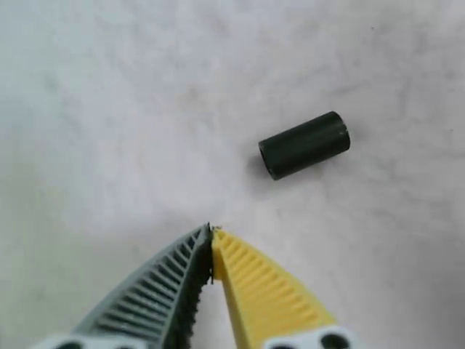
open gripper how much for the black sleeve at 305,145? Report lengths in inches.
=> around 0.7 inches
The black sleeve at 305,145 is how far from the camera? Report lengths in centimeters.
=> around 13.3 centimeters
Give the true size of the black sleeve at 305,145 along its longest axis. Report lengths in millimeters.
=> around 36 millimeters
